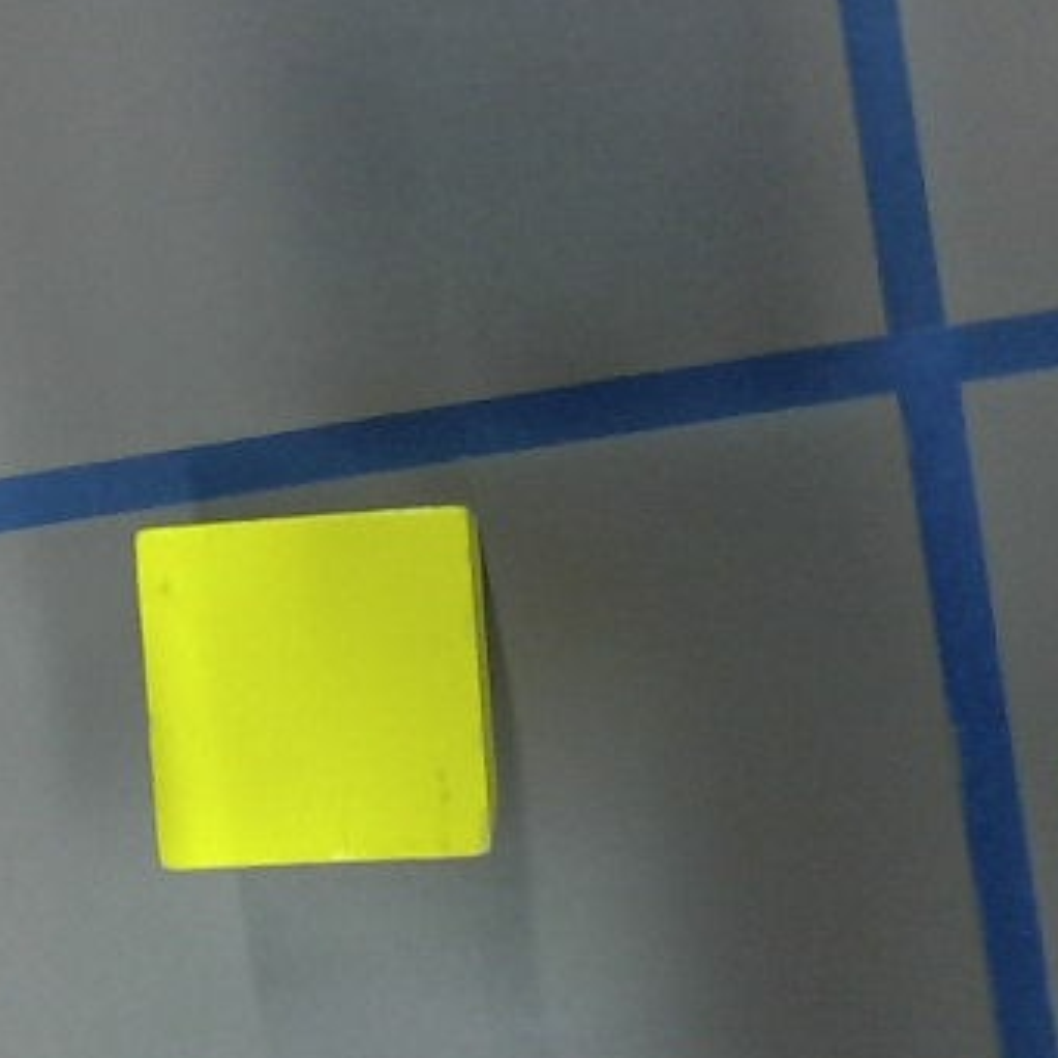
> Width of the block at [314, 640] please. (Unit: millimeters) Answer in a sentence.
A grasp on the block at [314, 640] requires a jaw opening of about 49 millimeters.
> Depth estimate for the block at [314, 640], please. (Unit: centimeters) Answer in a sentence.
Seen from the camera, the block at [314, 640] lies at a depth of 20.9 centimeters.
